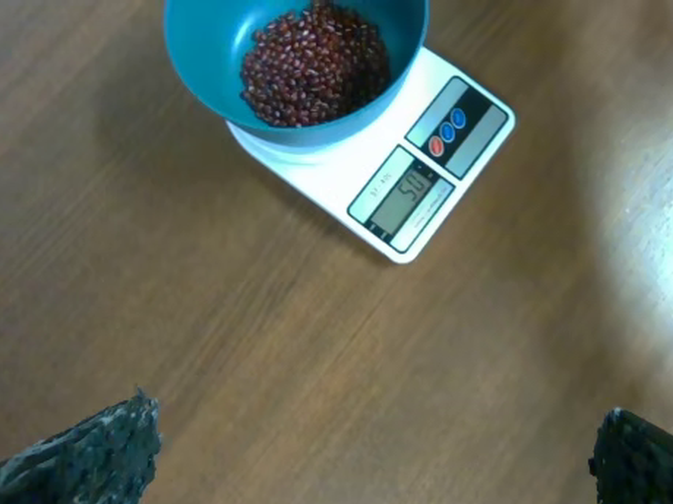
| gripper tip distance to the bowl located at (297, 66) | 321 millimetres |
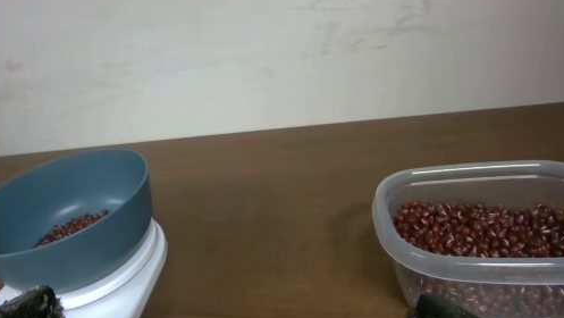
| gripper tip distance to the tub located at (491, 276) | 190 millimetres |
